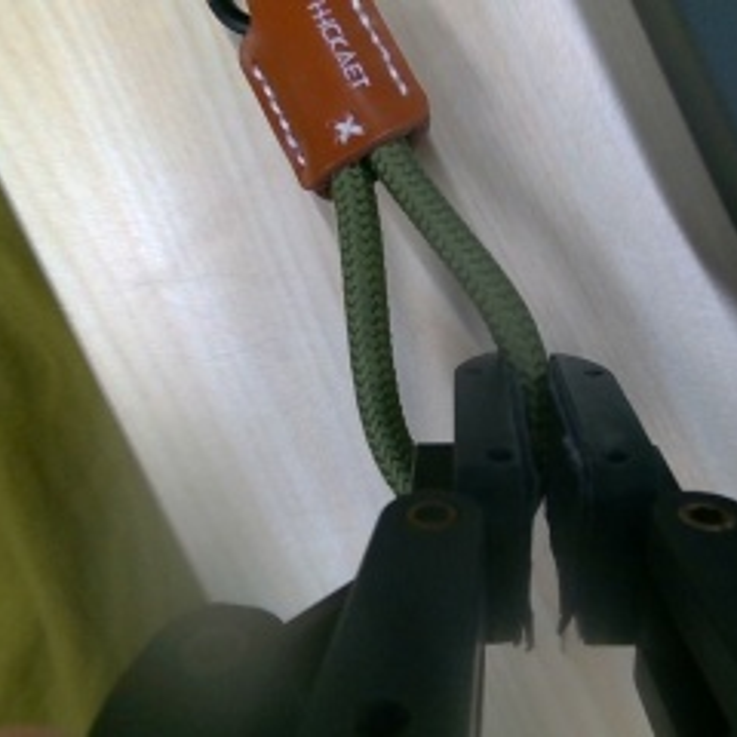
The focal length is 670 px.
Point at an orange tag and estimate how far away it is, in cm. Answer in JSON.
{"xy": [336, 87], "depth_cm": 11.3}
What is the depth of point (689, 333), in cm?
12.6
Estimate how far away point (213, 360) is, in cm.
13.8
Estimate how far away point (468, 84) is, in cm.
12.4
